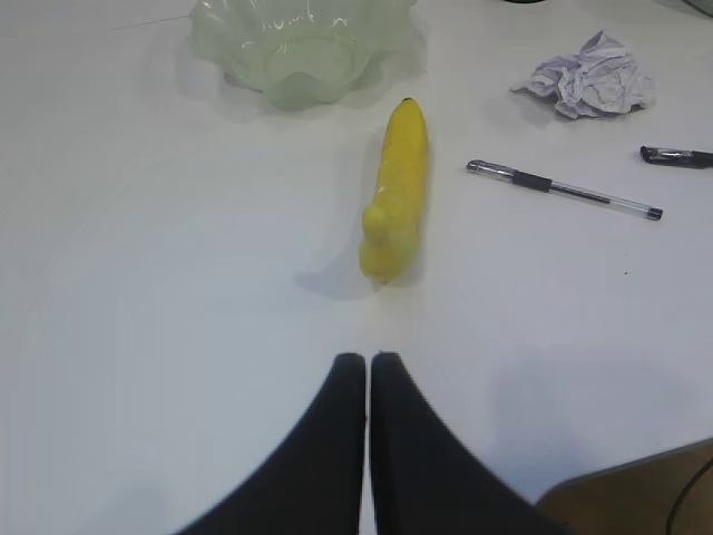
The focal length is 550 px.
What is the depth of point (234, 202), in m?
0.456
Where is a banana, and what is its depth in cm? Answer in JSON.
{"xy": [398, 196], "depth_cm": 40.5}
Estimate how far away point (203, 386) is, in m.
0.360
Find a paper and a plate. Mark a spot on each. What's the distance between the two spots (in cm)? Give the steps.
Paper: pixel (588, 77), depth ≈ 46.3 cm
Plate: pixel (384, 21), depth ≈ 55.6 cm
Difference in the image plane ≈ 18.7 cm
Depth difference = 55.6 − 46.3 = 9.3 cm
Total distance = √(difference in the image plane² + depth difference²) = √(18.7² + 9.3²) = 20.9 cm
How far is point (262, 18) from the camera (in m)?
0.582
